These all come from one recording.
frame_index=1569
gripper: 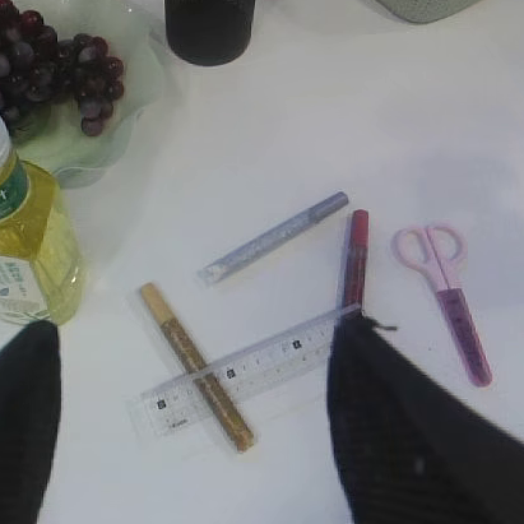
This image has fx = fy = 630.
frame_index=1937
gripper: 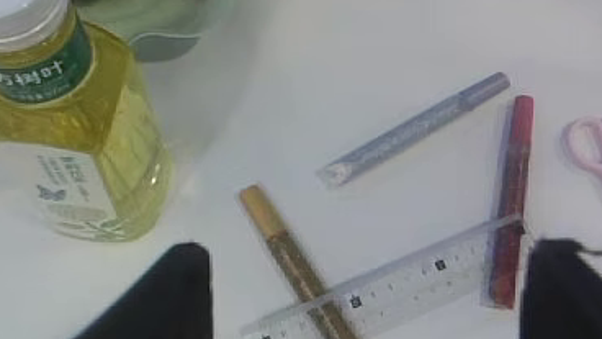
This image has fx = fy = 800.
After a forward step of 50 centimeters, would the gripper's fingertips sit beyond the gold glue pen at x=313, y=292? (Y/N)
Y

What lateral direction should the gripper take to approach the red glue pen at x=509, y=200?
right

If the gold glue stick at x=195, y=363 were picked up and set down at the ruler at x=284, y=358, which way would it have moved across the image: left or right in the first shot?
right

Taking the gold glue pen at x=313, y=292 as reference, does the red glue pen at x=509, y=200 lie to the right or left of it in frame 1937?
right

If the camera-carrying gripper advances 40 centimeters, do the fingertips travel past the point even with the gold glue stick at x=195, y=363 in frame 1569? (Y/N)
Y

